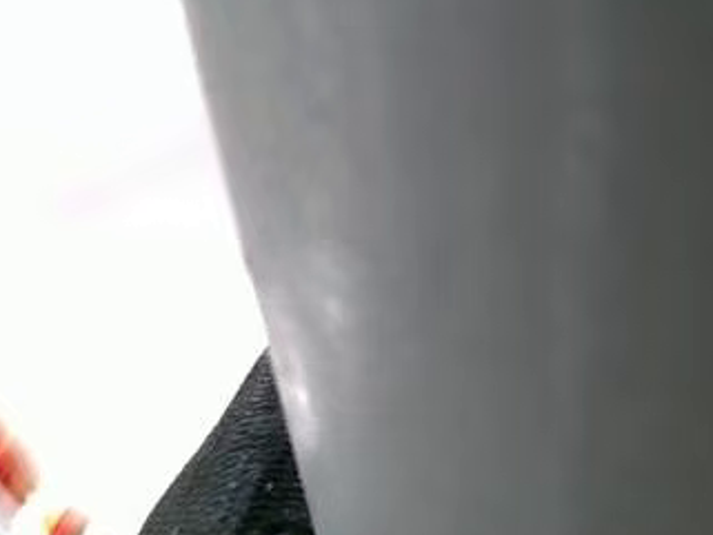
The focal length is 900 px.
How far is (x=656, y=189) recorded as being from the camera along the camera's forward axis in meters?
0.044

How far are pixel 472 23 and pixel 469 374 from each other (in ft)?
0.072

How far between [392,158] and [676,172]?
0.049 ft

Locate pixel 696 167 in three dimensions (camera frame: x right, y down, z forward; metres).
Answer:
(0.017, -0.005, 0.043)

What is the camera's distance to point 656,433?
0.054m

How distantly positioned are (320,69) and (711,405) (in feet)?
0.097

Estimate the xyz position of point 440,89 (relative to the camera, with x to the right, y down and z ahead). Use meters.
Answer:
(0.004, -0.009, 0.045)

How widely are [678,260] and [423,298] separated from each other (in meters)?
0.015

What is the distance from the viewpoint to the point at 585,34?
0.041 m

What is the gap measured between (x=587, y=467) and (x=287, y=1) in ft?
0.110

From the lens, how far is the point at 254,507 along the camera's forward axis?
66 mm

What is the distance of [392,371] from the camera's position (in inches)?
2.30

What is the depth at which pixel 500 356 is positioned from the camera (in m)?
0.054

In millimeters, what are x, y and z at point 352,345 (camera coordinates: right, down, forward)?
(0, 5, 59)

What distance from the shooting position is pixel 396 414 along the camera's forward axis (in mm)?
60

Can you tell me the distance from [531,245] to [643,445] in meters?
0.016

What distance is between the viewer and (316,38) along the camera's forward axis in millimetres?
48

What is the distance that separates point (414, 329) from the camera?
2.18 inches
